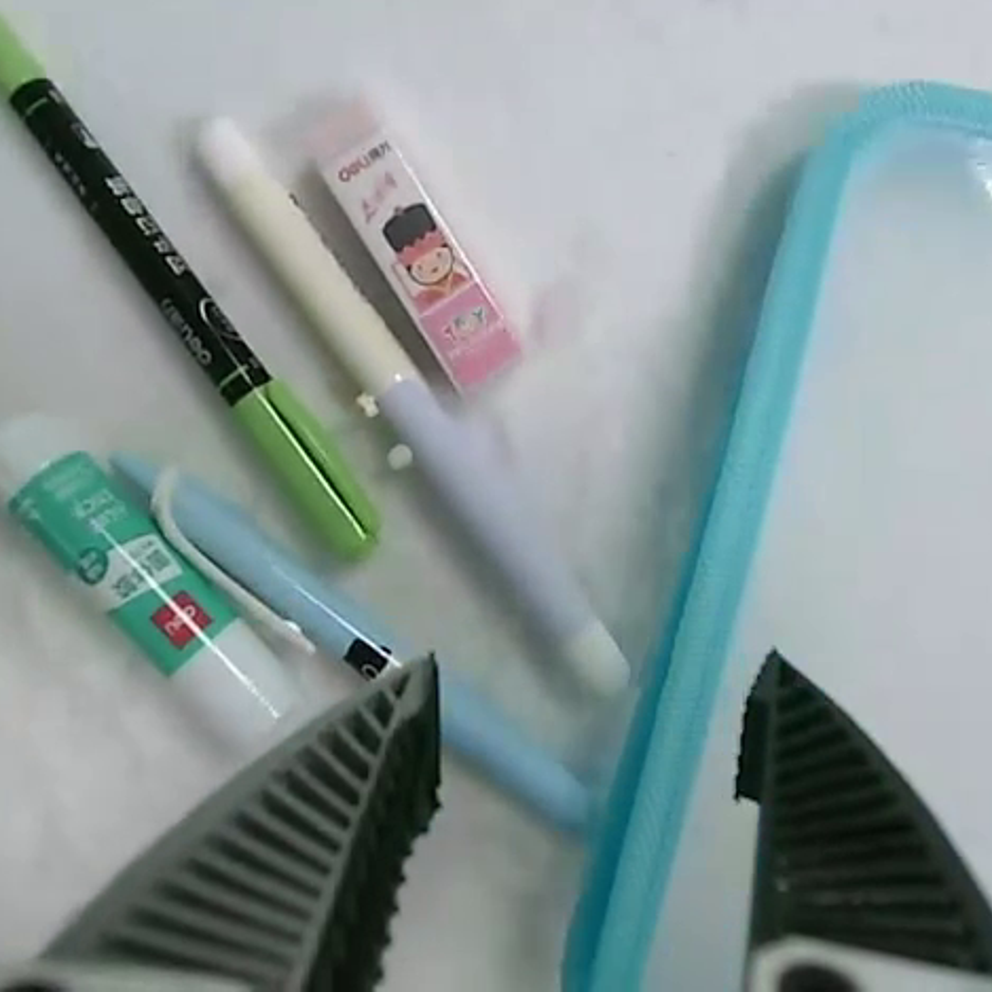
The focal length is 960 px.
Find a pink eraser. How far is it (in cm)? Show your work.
Position in the image: (371, 178)
Opposite edges: (330, 115), (496, 376)
Size in the image = √((496 - 330)² + (376 - 115)²) = 309 px
Actual size ≈ 5.3 cm
Distance = focal length × actual size / size in the image = 960 × 5.3 / 309 = 16.5 cm
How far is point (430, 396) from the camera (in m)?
0.17
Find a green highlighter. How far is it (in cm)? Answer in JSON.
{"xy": [286, 432], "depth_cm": 17.5}
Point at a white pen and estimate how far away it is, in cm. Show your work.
Position in the image: (474, 485)
Opposite edges: (208, 123), (620, 689)
Size in the image = √((620 - 208)² + (689 - 123)²) = 700 px
Actual size ≈ 13.1 cm
Distance = focal length × actual size / size in the image = 960 × 13.1 / 700 = 18.0 cm
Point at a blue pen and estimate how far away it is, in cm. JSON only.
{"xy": [216, 525], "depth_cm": 18.1}
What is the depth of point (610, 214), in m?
0.17
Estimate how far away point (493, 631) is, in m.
0.19
